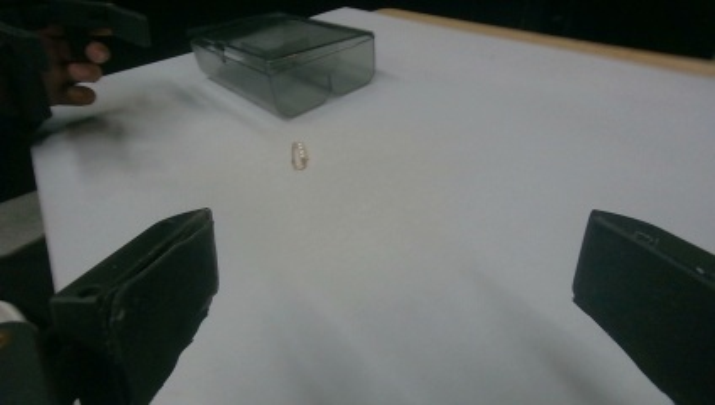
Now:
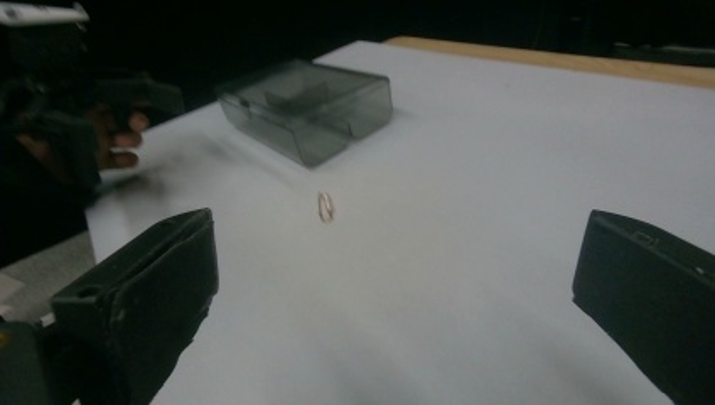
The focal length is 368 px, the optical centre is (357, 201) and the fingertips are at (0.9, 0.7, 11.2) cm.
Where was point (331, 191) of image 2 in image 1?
[306, 142]
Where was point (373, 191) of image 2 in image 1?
[351, 144]
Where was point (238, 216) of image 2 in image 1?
[205, 161]
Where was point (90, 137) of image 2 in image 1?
[38, 54]
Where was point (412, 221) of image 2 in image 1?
[390, 174]
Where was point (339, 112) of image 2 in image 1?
[320, 65]
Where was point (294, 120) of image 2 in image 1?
[272, 66]
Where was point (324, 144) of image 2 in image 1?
[302, 97]
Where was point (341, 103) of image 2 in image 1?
[323, 56]
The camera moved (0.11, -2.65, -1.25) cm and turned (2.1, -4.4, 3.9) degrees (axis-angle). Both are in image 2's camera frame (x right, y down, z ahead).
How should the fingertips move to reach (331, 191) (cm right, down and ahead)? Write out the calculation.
Same point in image 1: (306, 142)
Lens distortion: small
Corrected for the turn = (306, 142) rotated by (-2.1, 4.4, -3.9) degrees = (331, 159)
Shift in y = 159 − 191 = -32 px
Pixels from centre = 159 − 201 = -42 px
Depth = (focal length × move down − pixels from centre × move ahead) / shift = (368 × (-2.65) − (-42) × (-1.25)) / (-32) = (-975.2 − 52.5) / (-32) = -1027.7 / (-32) = 32.1 cm
Right of the camera = (x − centre x) × depth / focal length = (331 − 357) × 32.1 / 368 = -2.3 cm
Down from the camera = (y − centre y) × depth / focal length = (191 − 201) × 32.1 / 368 = -0.9 cm
Offset = (right, down, depth) − fingertips = (-2.3, -0.9, 32.1) − (0.9, 0.7, 11.2) = (-3.2, -1.6, 20.9) cm
Between the fingers? no
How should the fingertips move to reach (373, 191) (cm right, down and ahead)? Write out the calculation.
Same point in image 1: (351, 144)
Lens distortion: small
Corrected for the turn = (351, 144) rotated by (-2.1, 4.4, -3.9) degrees = (376, 157)
Shift in y = 157 − 191 = -34 px
Pixels from centre = 157 − 201 = -44 px
Depth = (focal length × move down − pixels from centre × move ahead) / shift = (368 × (-2.65) − (-44) × (-1.25)) / (-34) = (-975.2 − 55) / (-34) = -1030.2 / (-34) = 30.3 cm
Right of the camera = (x − centre x) × depth / focal length = (373 − 357) × 30.3 / 368 = 1.3 cm
Down from the camera = (y − centre y) × depth / focal length = (191 − 201) × 30.3 / 368 = -0.8 cm
Offset = (right, down, depth) − fingertips = (1.3, -0.8, 30.3) − (0.9, 0.7, 11.2) = (0.4, -1.5, 19.1) cm
Between the fingers? no
